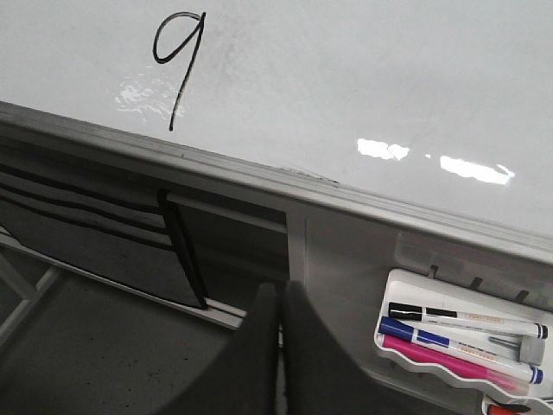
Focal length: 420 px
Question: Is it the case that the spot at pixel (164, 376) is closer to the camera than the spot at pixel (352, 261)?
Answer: nope

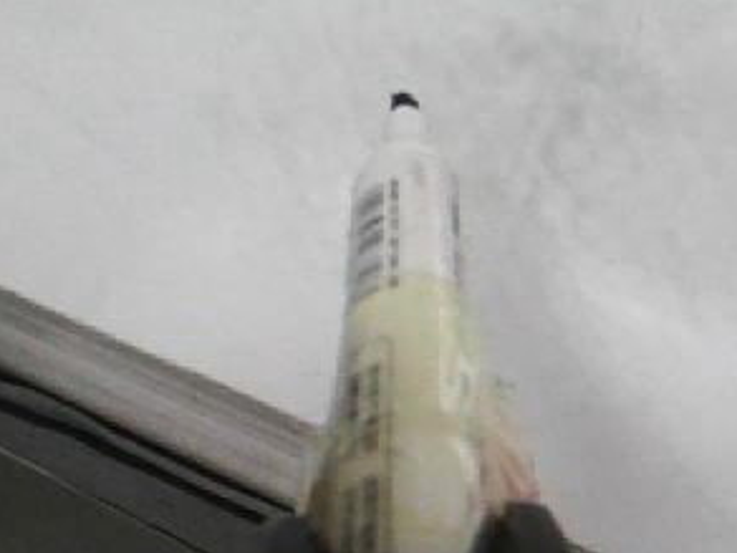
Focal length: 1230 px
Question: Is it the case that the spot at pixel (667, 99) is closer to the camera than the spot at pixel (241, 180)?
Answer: yep

